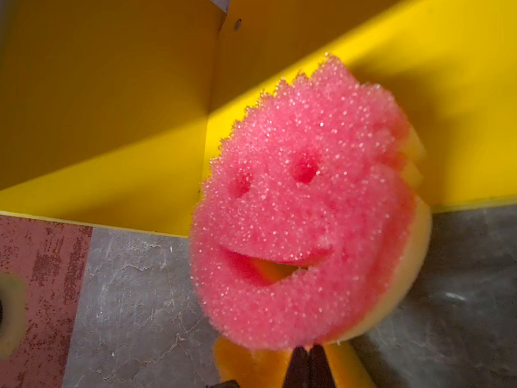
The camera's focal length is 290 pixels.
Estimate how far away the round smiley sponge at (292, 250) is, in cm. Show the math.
Actual size ≈ 10.0 cm
Opposite edges: (234, 341), (392, 96)
Apparent size = √((392 − 234)² + (341 − 96)²) = 292 px
Distance from the camera = focal length × actual size ÷ apparent size = 290 × 10.0 ÷ 292 = 9.9 cm
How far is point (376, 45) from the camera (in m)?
0.145
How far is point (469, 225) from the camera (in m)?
0.115
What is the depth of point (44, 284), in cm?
43.7
